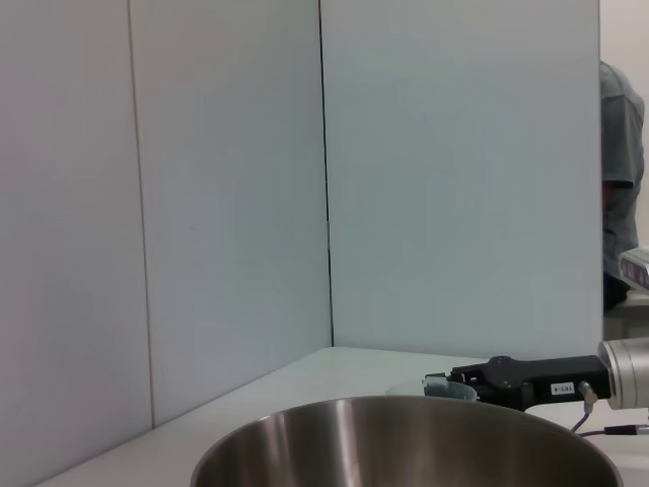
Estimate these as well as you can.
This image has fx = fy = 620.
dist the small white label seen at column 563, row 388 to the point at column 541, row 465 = 16.7 centimeters
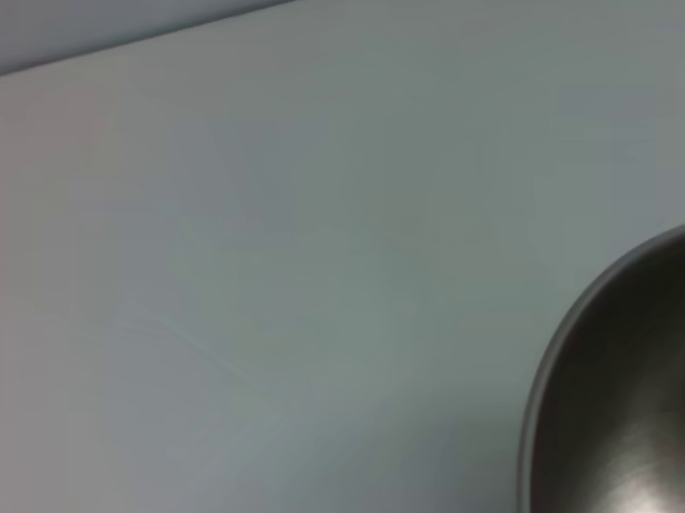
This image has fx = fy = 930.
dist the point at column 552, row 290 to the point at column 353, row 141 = 9.7 centimeters
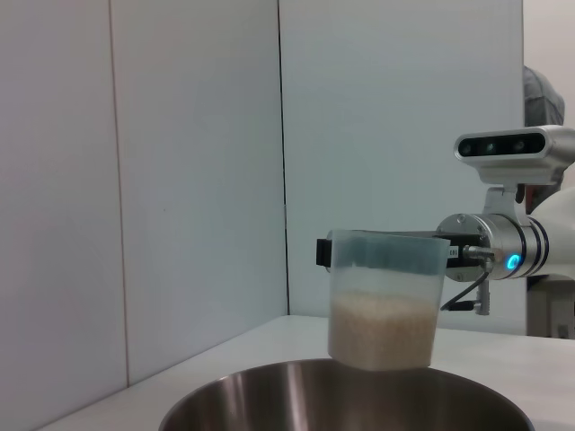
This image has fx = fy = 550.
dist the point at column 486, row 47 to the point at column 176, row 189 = 49.4 centimeters
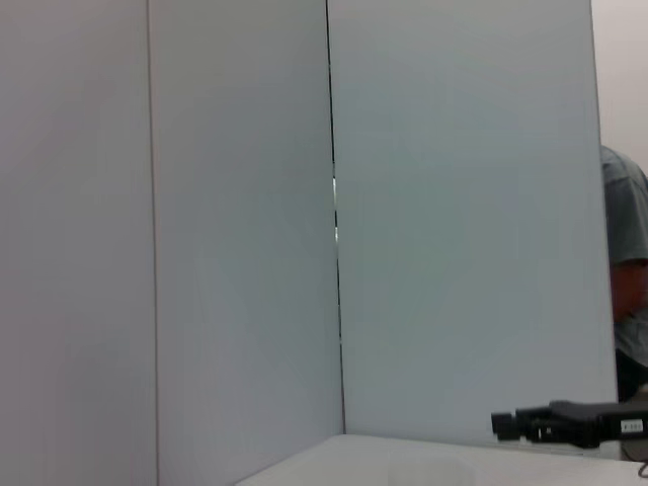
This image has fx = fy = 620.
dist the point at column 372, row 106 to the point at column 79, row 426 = 63.7 centimeters
